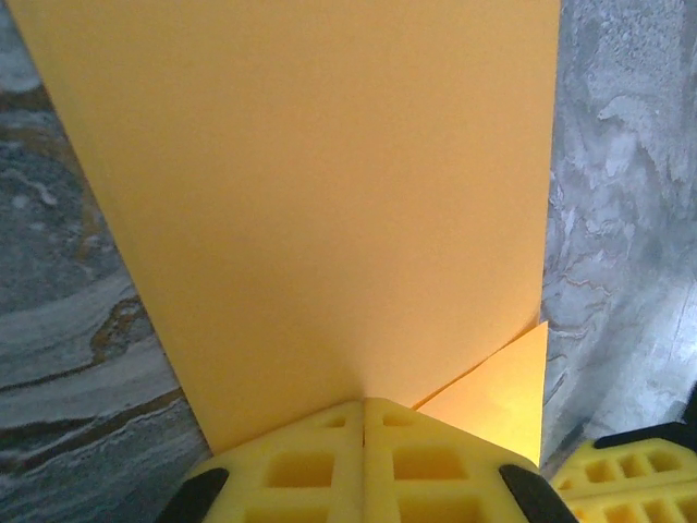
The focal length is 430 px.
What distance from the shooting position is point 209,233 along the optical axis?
61mm

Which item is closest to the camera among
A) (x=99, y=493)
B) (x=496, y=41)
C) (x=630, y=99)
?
(x=99, y=493)

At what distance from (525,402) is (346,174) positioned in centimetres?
11.9

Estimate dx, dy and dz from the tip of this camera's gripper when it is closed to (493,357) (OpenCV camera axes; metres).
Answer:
(0.040, -0.007, 0.033)

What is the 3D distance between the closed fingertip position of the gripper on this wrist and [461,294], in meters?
0.039

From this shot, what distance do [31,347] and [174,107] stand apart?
0.034 meters

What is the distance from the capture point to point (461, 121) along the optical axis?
3.52 inches

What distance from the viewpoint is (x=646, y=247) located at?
0.649 ft

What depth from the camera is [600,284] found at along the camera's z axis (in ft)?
0.559

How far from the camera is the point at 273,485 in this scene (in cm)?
6.7

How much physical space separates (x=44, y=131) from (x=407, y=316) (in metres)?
0.072

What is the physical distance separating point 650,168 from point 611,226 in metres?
0.036

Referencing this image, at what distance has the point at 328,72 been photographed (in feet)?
0.217

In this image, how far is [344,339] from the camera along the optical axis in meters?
0.084

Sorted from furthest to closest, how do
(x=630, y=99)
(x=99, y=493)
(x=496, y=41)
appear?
(x=630, y=99) > (x=496, y=41) > (x=99, y=493)

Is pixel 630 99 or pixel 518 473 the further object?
pixel 630 99

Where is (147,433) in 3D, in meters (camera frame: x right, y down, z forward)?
(-0.031, 0.025, 0.063)

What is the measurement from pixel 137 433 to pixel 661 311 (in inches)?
11.20

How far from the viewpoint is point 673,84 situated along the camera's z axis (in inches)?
6.48

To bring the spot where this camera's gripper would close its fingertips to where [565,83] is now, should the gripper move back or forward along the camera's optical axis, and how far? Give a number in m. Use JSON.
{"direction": "forward", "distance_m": 0.020}

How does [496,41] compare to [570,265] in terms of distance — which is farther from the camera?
[570,265]

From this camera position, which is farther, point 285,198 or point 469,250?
point 469,250

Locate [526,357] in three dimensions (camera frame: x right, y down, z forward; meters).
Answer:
(0.057, 0.032, 0.141)

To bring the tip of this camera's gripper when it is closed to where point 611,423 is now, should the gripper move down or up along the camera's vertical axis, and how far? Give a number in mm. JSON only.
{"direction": "down", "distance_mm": 58}

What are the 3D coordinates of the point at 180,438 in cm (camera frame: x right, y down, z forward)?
(-2.7, 2.8, 6.7)

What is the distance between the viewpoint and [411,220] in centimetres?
8.7

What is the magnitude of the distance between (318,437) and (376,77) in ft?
0.203
